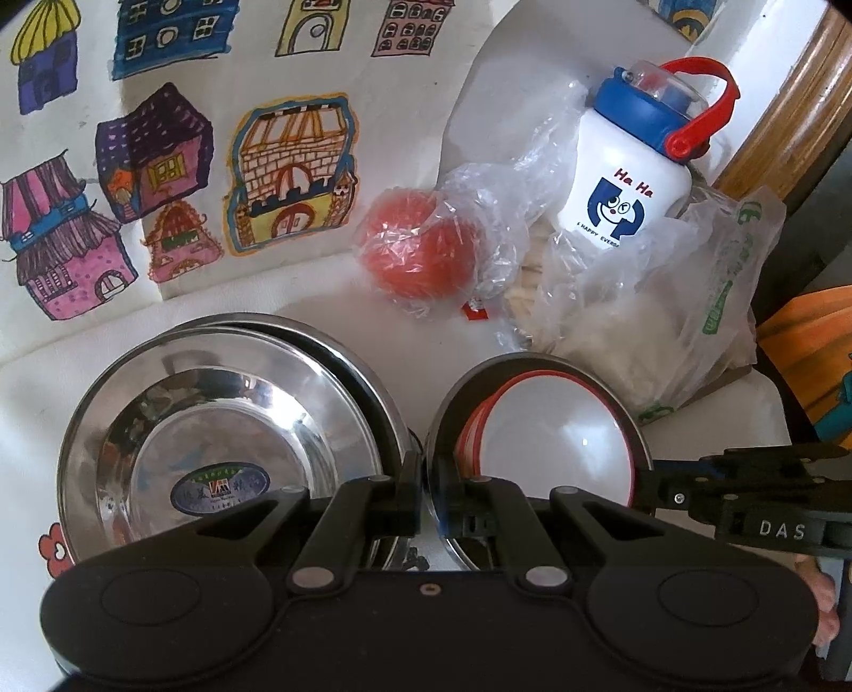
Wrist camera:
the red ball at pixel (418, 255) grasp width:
6.8 centimeters
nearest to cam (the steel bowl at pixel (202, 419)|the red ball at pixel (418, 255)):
The steel bowl
